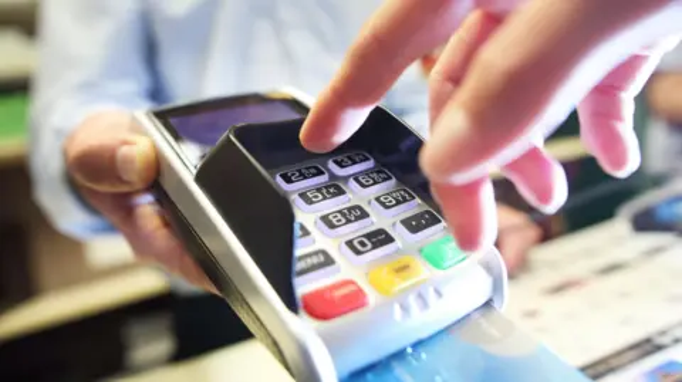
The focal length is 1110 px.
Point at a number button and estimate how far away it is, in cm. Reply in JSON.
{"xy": [370, 246], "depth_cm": 36.8}
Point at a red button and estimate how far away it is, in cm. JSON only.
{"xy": [334, 300], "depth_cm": 34.2}
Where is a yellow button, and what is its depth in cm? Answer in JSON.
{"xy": [397, 276], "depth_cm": 35.9}
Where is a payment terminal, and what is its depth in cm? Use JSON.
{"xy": [316, 232], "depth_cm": 36.9}
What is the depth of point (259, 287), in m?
0.34
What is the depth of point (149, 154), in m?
0.40
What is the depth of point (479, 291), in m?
0.37
